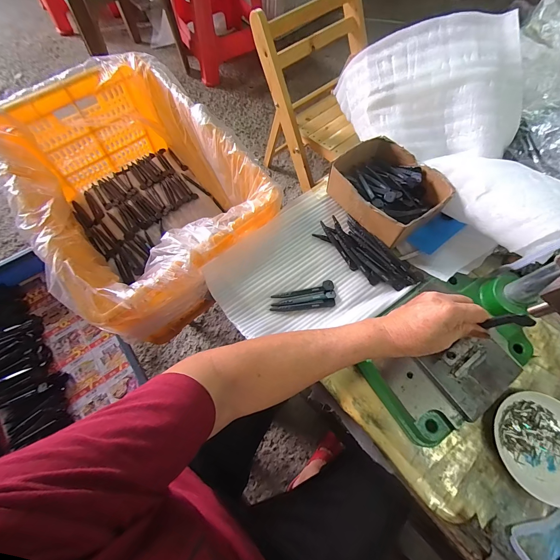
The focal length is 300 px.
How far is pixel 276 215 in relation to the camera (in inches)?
19.53

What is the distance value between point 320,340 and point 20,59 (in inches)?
83.92

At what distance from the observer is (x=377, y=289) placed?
464mm

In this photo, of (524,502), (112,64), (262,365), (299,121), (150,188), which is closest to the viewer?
(262,365)

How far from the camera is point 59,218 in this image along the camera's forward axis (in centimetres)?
47.7

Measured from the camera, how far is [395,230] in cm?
43.5

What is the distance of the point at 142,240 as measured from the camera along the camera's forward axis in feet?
2.272

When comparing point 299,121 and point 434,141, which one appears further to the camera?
point 299,121

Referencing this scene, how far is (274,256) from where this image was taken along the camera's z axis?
1.555 feet

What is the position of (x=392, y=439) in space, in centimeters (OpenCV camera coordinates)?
(14.2, 20.1, 39.1)

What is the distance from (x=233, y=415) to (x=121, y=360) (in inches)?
17.03

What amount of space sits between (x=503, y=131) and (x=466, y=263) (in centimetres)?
21.5

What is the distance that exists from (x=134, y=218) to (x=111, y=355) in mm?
319

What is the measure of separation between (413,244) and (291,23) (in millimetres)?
722

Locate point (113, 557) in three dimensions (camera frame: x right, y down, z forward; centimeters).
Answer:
(-9.4, 15.6, 17.3)

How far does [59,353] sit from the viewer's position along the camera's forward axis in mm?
618

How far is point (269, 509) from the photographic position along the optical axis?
17.62 inches

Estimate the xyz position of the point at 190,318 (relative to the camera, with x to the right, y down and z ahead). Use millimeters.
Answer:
(-200, 85, 663)

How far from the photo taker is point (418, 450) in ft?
1.277

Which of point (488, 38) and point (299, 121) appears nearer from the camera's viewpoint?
point (488, 38)

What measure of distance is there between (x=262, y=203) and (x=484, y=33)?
17.22 inches

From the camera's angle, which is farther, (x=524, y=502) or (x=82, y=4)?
(x=82, y=4)

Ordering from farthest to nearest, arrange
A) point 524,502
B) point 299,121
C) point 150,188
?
point 299,121
point 150,188
point 524,502
